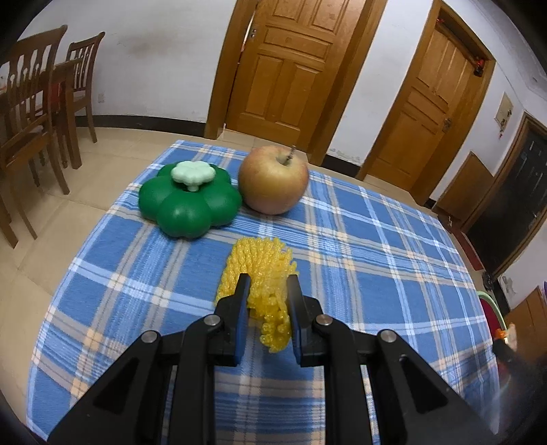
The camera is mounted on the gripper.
- Which 3D move takes the apple located at (x=272, y=176) to the green flower-shaped box located at (x=181, y=212), stated as camera left/right, up/down and forward/back distances? Measure in millimetres.
- Left by 70 millimeters, then down by 32 millimeters, then back by 26 millimeters.
- Is the apple too wide to be grasped by fingers that can open only to 100 millimeters? Return a boolean.
- False
